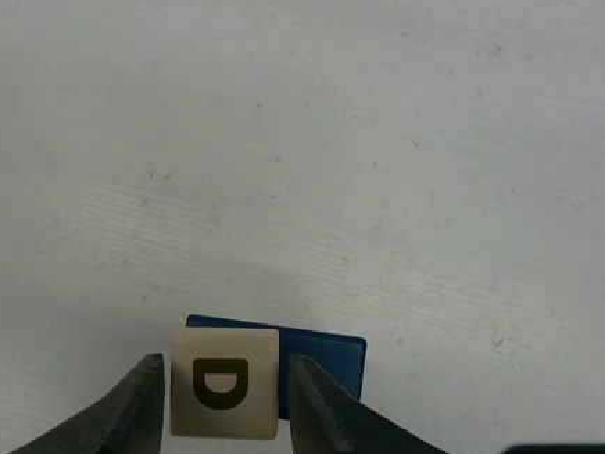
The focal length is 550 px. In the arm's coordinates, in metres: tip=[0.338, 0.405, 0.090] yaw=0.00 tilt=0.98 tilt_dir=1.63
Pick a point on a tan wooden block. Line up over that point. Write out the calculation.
Tan wooden block: pixel (224, 382)
Going straight down, the gripper lands at: (230, 358)
Error right in the image ≈ -0.001 m
Error up in the image ≈ -0.007 m
Image right, in the arm's axes = (cos(yaw), sin(yaw)) = (cos(0.00), sin(0.00)) = (1.000, 0.000)
Image up, in the arm's axes = (-sin(yaw), cos(yaw)) = (0.000, 1.000)
Move = error right * image right + error up * image up = -0.001 * (1.000, 0.000) + (-0.007) * (0.000, 1.000) = (-0.001, -0.007) m
Target = tip + move = (0.338, 0.405) + (-0.001, -0.007) = (0.337, 0.398) m
Length of the move = sqrt((-0.001)^2 + (-0.007)^2) = 0.007 m
Lined up to begin with (within 0.02 m)? 0.007 < 0.02, so yes
